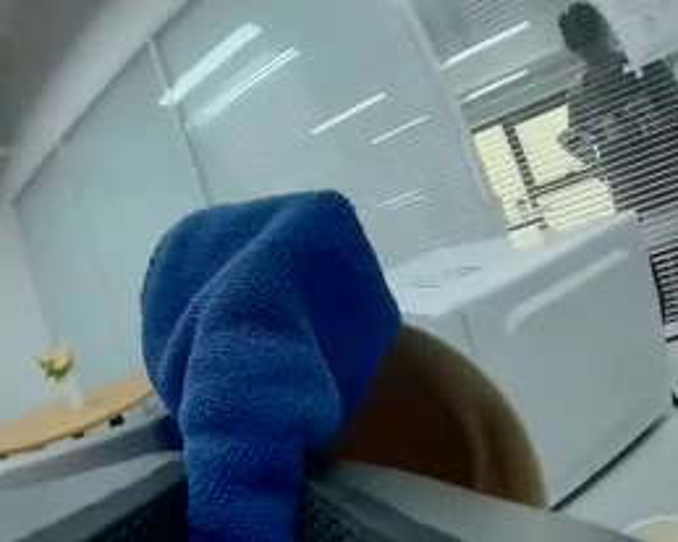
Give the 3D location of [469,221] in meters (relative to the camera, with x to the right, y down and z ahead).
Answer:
(0.408, -0.151, 1.244)

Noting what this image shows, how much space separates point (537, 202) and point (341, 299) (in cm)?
121.3

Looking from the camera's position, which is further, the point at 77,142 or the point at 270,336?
the point at 77,142

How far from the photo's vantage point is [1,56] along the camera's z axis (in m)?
2.004

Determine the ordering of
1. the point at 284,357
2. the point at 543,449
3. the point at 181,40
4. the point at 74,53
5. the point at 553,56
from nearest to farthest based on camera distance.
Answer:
1. the point at 284,357
2. the point at 543,449
3. the point at 553,56
4. the point at 181,40
5. the point at 74,53

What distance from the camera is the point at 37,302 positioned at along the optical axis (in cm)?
270.0

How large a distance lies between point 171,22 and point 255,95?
65.3cm

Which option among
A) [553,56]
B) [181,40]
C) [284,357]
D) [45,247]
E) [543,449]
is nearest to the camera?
[284,357]

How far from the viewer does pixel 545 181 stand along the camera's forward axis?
1.130m

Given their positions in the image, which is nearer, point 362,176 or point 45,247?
point 362,176

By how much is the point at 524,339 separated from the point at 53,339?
3.387m

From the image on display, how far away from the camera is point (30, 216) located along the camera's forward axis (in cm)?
246.5

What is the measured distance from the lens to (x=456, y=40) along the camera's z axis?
113.4 cm

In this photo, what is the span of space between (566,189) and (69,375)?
2.018m

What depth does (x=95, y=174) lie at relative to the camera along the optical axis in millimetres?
1989

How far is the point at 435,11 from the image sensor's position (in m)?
1.134

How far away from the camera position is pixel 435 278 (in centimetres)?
49.2

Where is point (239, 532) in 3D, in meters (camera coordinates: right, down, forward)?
(-0.018, 0.055, 0.072)

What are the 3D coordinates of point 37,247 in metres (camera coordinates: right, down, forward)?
(-2.302, -0.172, 2.489)

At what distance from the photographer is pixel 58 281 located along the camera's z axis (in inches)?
95.07

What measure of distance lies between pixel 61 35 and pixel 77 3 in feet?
0.836

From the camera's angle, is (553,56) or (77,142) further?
(77,142)

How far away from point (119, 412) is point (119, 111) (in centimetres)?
154.2
